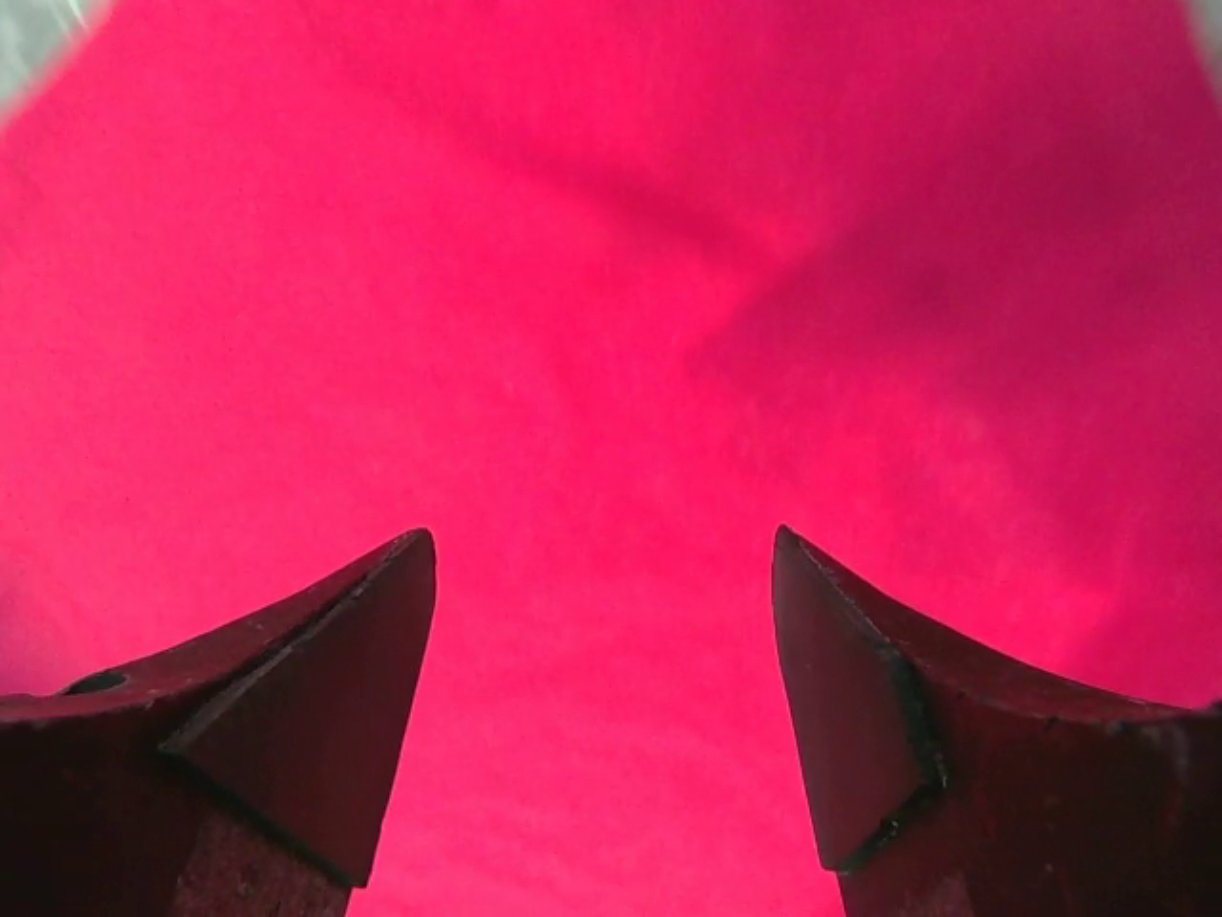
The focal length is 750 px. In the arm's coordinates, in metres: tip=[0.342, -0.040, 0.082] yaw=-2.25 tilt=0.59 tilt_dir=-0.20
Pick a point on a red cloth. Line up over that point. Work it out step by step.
Red cloth: at (596, 291)
Where the gripper would land: (683, 435)
Gap right in the image ≈ -0.026 m
Gap up in the image ≈ 0.040 m
Image right, in the arm's axes = (cos(yaw), sin(yaw)) = (cos(-2.25), sin(-2.25)) = (-0.628, -0.778)
Image up, in the arm's axes = (-sin(yaw), cos(yaw)) = (0.778, -0.628)
Move = gap right × image right + gap up × image up = -0.026 × (-0.628, -0.778) + 0.040 × (0.778, -0.628) = (0.047, -0.005) m
Target = tip + move = (0.342, -0.040) + (0.047, -0.005) = (0.389, -0.045) m
Length of the move = √(0.047² + (-0.005)²) = 0.047 m
Lined up before moving (within 0.02 m)? 0.047 ≥ 0.02, so no
